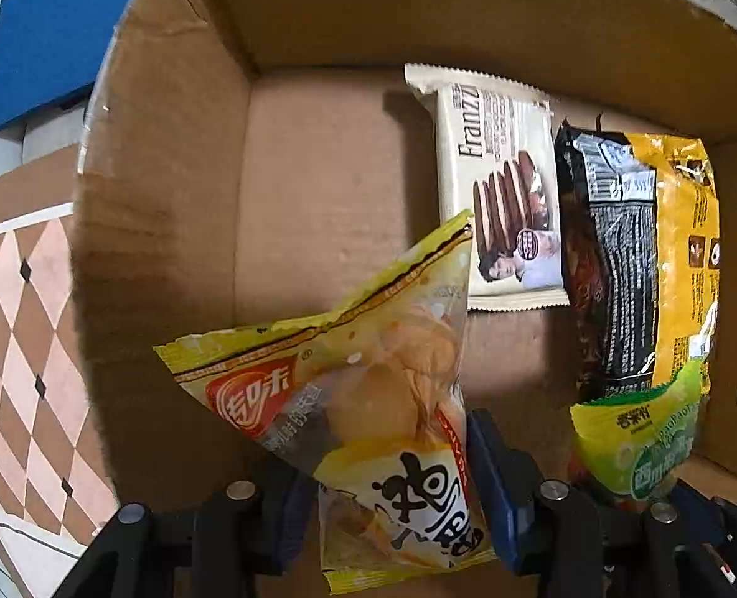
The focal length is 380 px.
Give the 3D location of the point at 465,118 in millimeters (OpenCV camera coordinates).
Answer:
(40, -78, 148)

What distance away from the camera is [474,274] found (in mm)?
156

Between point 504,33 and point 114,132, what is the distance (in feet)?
0.514

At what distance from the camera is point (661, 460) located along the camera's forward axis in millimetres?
93

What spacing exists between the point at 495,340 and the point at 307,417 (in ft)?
0.438

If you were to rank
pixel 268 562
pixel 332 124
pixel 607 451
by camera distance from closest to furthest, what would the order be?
pixel 268 562 → pixel 607 451 → pixel 332 124

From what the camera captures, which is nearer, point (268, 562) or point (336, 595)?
point (268, 562)

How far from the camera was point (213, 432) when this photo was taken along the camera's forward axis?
15.2 centimetres

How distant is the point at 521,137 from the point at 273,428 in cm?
15.1

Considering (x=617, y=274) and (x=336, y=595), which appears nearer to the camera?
(x=336, y=595)

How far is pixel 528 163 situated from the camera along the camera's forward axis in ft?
0.499

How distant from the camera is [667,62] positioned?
0.115 meters

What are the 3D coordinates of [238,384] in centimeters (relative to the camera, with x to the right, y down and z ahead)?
(-2.9, 1.9, 8.1)

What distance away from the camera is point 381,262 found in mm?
185

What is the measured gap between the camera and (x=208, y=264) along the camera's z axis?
0.153 m

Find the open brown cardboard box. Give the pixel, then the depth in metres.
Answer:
(328,6), 0.123 metres

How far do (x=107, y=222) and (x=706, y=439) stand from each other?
35.8 cm

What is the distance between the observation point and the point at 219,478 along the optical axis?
0.151m
